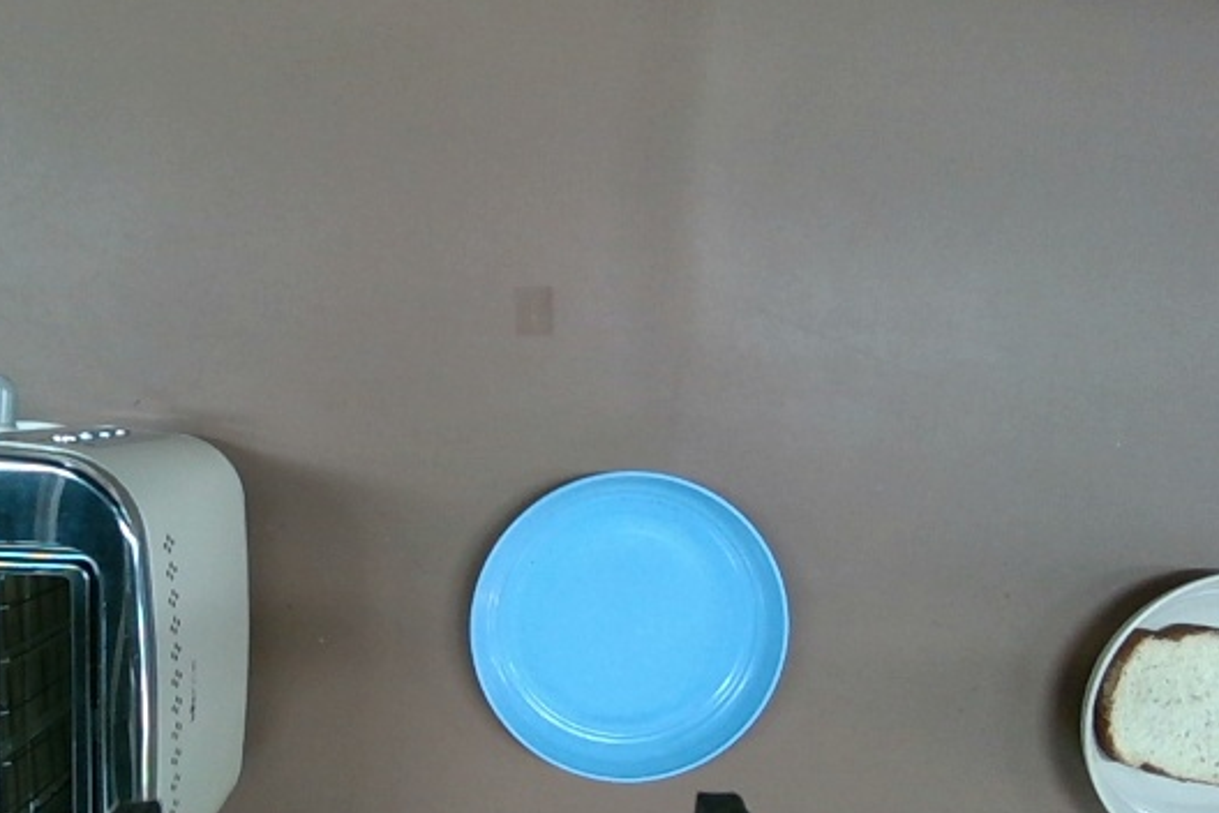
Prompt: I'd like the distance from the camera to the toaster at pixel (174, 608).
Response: 42.8 centimetres.

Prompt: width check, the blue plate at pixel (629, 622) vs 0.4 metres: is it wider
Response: No

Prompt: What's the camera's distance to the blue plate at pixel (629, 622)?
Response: About 57.4 centimetres from the camera.

